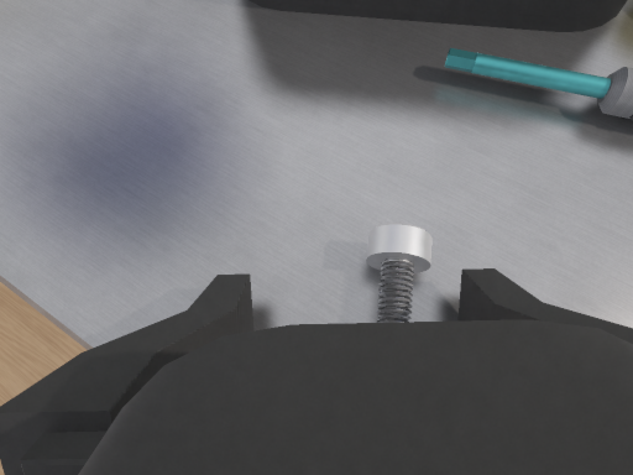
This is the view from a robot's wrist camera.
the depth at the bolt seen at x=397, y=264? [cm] 12.3 centimeters.
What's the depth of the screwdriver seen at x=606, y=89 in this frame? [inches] 5.7 inches.
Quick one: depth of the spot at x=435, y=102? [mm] 160 millimeters.
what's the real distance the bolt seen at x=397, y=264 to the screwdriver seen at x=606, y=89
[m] 0.097 meters.
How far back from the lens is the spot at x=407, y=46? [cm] 17.1 centimeters.
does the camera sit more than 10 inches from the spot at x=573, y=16 No.
